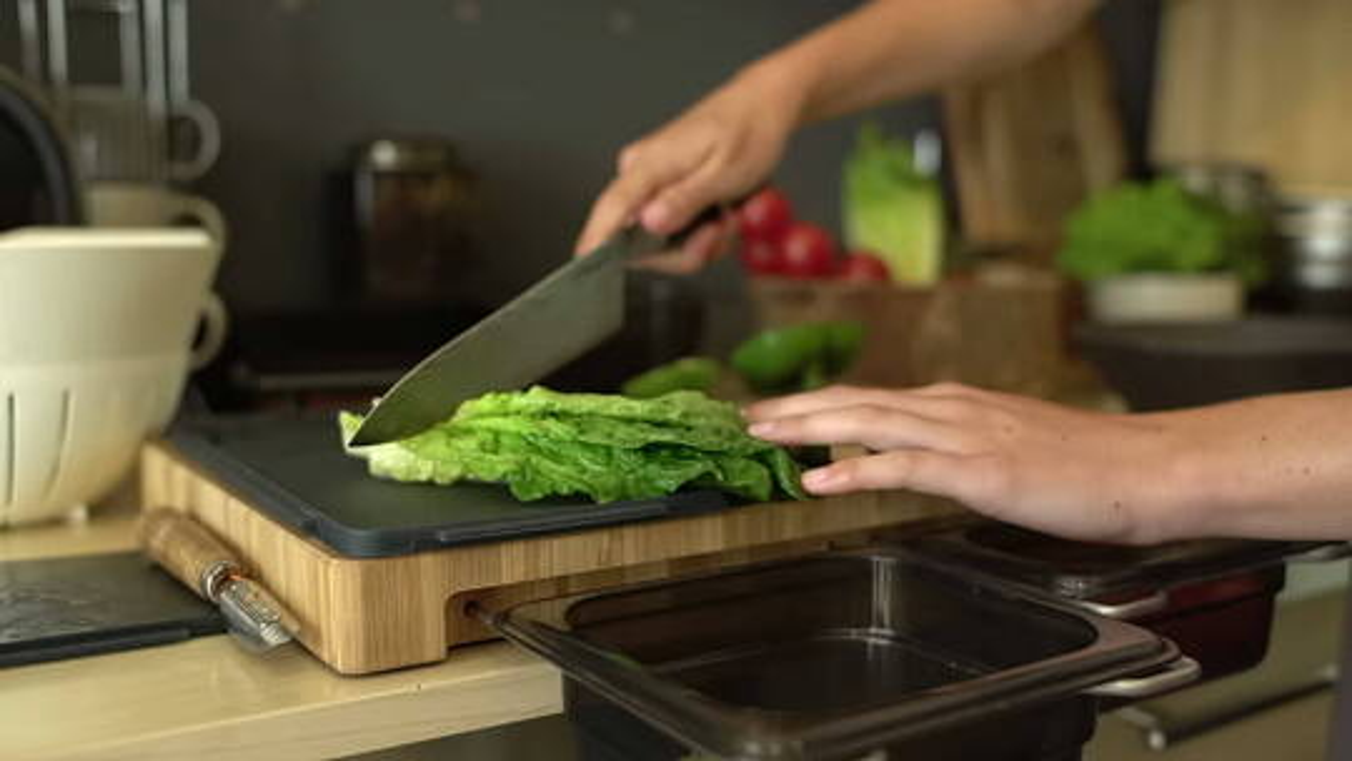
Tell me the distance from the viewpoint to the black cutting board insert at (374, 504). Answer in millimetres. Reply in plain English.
The distance between the lens and the black cutting board insert at (374, 504) is 1141mm.
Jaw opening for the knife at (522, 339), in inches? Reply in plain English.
For the knife at (522, 339), the width is 1.8in.
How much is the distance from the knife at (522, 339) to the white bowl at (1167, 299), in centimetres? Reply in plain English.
Straight-line distance, the knife at (522, 339) to the white bowl at (1167, 299): 102.9cm.
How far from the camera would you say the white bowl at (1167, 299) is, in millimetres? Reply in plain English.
From the viewpoint of this photo, the white bowl at (1167, 299) is 2082mm away.
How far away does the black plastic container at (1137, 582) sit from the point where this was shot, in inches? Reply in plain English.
The depth of the black plastic container at (1137, 582) is 46.3in.
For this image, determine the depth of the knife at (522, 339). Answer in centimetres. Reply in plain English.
The camera sees the knife at (522, 339) at a depth of 123.2cm.
